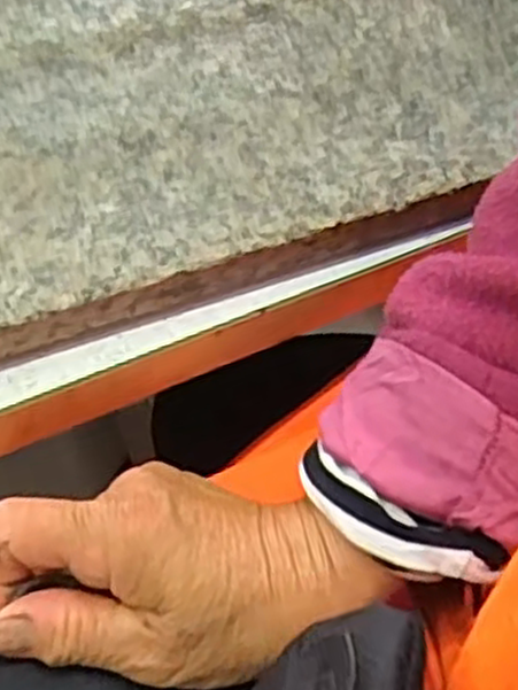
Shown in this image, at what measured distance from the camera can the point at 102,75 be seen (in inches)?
15.35

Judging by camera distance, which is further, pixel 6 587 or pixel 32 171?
pixel 32 171

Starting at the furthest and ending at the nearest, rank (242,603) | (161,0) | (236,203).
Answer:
(161,0)
(236,203)
(242,603)

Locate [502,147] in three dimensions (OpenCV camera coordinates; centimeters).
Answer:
(10.9, -8.8, 38.1)

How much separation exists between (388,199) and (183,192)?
3.40 inches

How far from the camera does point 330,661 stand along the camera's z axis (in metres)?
0.224

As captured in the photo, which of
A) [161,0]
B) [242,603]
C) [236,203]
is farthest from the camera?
[161,0]

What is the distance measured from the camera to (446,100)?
392 millimetres

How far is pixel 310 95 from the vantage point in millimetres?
389

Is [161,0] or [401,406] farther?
[161,0]

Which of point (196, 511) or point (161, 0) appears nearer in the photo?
point (196, 511)

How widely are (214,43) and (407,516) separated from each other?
23.8cm

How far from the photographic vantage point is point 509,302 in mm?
287

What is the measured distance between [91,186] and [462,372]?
0.565 ft

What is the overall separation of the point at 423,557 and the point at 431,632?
0.064 meters

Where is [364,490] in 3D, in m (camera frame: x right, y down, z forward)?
(0.034, 0.046, 0.286)

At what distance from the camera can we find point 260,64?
1.300 ft

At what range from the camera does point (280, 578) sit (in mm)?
287

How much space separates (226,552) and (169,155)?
17.1cm

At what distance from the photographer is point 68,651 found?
0.284 metres

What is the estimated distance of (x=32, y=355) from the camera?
355 mm

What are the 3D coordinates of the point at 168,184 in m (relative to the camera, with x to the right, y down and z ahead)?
(-0.038, -0.068, 0.364)

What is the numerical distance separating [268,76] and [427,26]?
8.7 cm
